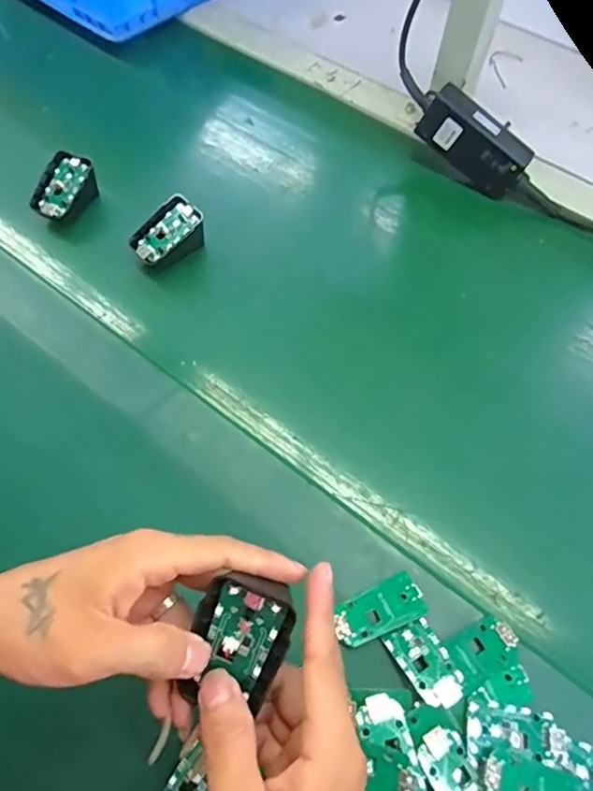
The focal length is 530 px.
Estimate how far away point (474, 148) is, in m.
0.531
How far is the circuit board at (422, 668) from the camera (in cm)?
34.4
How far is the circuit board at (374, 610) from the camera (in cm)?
36.2
